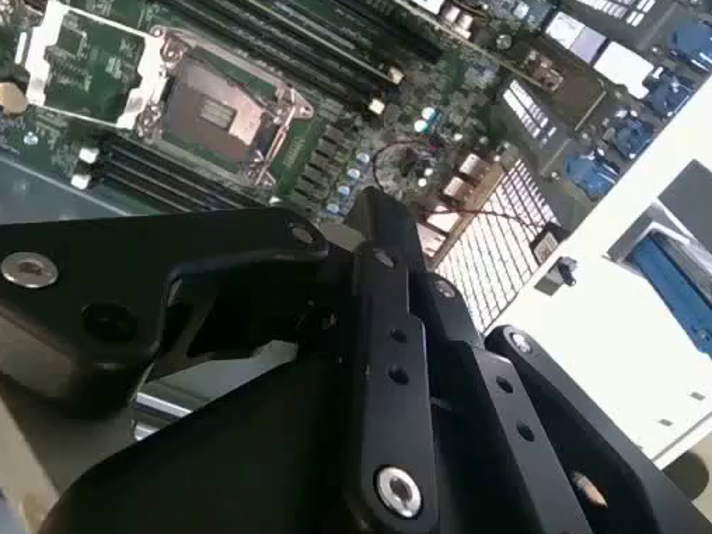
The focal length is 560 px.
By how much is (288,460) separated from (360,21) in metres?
0.283

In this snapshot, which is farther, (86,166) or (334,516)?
(86,166)

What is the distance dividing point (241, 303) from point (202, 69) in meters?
0.261

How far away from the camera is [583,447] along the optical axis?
0.097 m

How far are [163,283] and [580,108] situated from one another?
0.209m

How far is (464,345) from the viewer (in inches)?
3.98

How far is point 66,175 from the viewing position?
0.362 meters

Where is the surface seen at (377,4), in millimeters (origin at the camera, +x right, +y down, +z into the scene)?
(12, -146, 300)

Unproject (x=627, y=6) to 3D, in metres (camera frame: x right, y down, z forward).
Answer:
(0.118, -0.114, 0.233)

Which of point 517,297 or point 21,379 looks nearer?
point 21,379

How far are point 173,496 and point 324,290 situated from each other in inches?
2.18

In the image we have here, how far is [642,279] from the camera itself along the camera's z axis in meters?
0.433

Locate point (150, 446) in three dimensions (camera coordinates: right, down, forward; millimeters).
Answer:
(-24, 20, 64)

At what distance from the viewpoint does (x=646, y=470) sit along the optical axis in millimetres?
91

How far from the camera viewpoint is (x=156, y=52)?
1.015 ft

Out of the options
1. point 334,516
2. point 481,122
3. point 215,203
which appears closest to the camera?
point 334,516

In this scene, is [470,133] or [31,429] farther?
[470,133]

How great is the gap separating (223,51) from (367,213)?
0.721ft

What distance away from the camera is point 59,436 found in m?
0.066

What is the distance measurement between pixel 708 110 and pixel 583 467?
0.146 meters

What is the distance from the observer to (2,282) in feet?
0.222

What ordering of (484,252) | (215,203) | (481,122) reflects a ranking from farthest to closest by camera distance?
(215,203), (481,122), (484,252)

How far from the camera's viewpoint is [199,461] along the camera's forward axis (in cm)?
6.4
